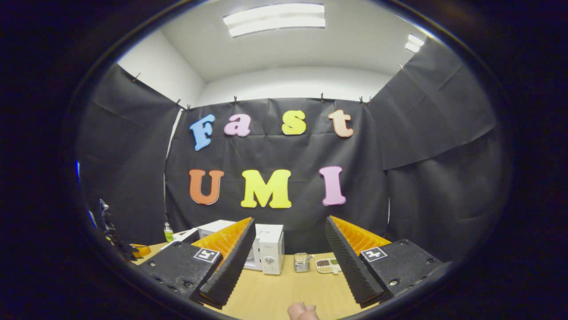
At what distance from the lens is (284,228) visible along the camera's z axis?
2.834 ft

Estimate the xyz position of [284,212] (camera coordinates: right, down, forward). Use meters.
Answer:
(-0.009, 0.373, 0.899)

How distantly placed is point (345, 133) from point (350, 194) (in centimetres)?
53.1

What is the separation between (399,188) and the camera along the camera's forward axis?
729 mm

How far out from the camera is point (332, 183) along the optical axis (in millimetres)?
930

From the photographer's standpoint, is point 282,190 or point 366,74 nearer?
point 282,190

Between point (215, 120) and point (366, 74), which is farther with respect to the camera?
point (366, 74)

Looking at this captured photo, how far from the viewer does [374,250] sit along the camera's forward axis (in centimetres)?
6.4

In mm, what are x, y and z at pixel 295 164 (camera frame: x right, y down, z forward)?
(72, 11, 1002)

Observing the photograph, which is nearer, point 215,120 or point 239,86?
point 215,120

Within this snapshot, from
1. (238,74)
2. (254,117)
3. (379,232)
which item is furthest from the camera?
(238,74)

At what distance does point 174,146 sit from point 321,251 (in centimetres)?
148.4

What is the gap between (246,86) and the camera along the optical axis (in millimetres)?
1706

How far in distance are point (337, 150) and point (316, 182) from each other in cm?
32.1

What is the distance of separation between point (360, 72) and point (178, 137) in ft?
9.083

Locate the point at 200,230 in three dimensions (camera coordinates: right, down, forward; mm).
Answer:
(-417, 372, 537)

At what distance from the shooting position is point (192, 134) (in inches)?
41.01

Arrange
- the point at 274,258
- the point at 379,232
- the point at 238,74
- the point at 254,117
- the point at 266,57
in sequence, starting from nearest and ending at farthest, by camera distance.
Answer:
the point at 274,258 → the point at 379,232 → the point at 254,117 → the point at 266,57 → the point at 238,74

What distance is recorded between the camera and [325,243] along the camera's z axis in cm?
81.6

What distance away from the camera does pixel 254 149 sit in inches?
40.22

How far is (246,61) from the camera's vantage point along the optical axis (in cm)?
166.2

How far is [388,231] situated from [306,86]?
198.6 centimetres

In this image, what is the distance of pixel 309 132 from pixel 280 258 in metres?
0.965
